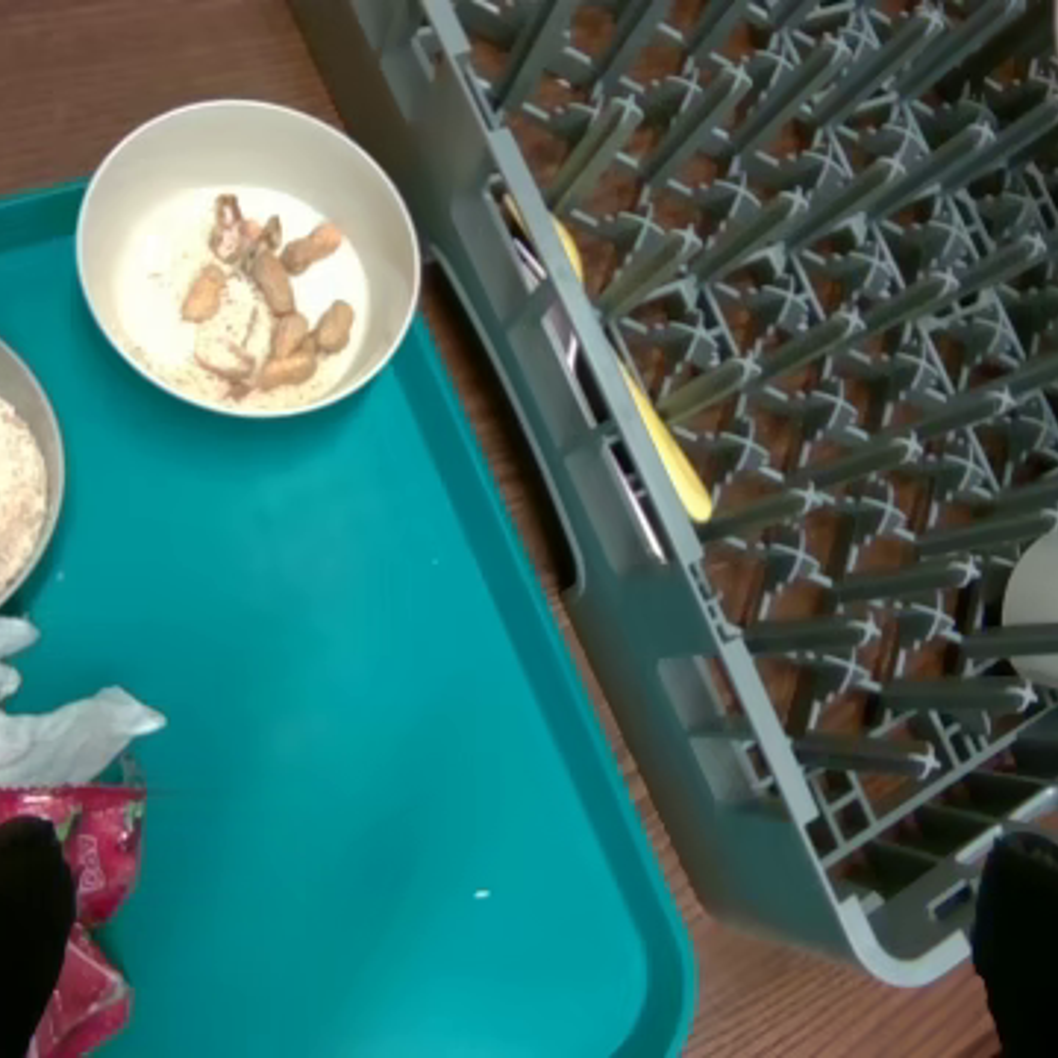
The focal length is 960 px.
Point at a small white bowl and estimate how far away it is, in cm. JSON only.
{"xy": [224, 145], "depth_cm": 36.2}
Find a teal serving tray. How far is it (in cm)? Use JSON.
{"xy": [401, 900], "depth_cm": 36.8}
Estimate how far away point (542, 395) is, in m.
0.363
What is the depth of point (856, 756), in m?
0.381
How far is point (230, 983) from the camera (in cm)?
34.6
